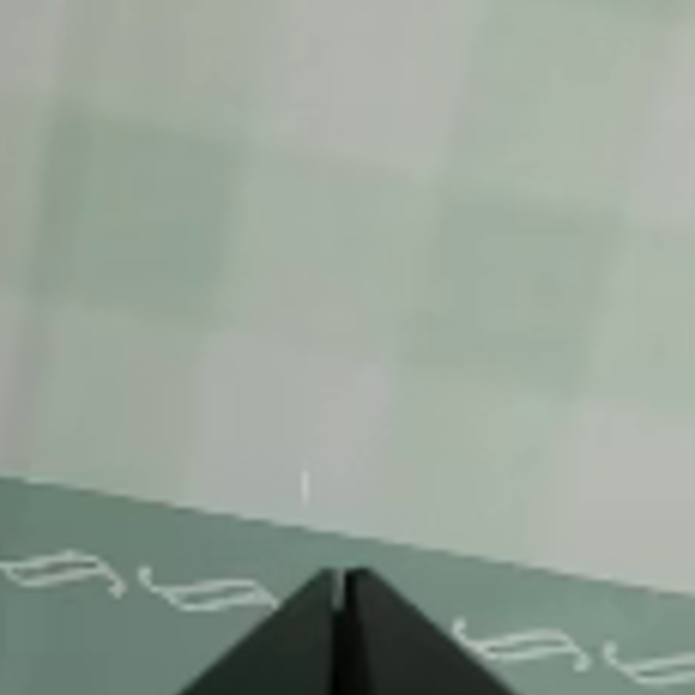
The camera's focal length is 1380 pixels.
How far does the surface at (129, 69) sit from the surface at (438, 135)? Estimated: 6.7cm.
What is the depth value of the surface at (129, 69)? The depth is 28.8cm.
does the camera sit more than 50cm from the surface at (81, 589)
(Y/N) N
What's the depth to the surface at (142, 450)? Roughly 31.0cm from the viewpoint.
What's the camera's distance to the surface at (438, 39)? The camera is 29.1cm from the surface at (438, 39).
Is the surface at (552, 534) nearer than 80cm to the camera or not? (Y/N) Y
